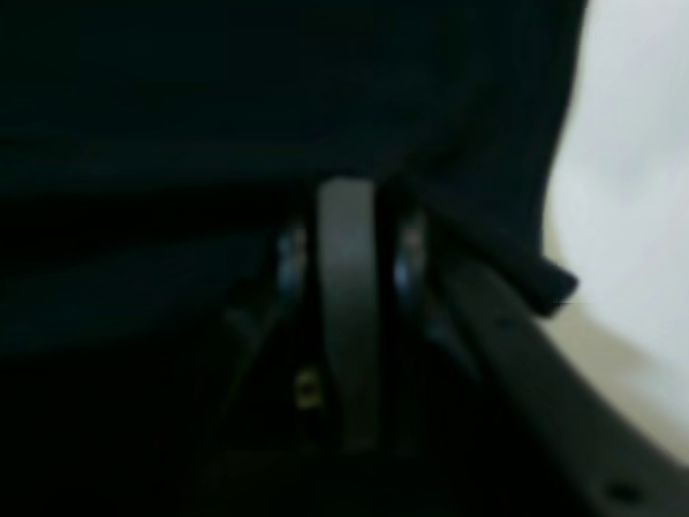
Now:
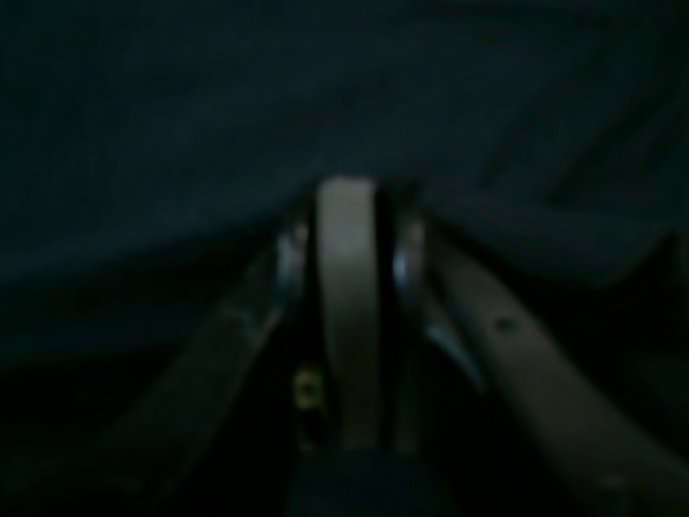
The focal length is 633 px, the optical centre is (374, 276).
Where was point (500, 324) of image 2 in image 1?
on the gripper
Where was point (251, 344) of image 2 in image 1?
on the gripper
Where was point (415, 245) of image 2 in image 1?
on the gripper
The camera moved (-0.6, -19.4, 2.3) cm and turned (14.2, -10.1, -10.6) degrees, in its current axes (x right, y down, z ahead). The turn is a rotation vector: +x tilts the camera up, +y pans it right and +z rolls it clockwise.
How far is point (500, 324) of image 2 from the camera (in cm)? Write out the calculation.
Same point in image 1: it moves with the camera, so can't triangulate
Depth by eye ≈ 8.2 cm
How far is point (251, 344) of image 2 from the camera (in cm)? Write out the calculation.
Same point in image 1: it moves with the camera, so can't triangulate
Depth by eye ≈ 8.0 cm
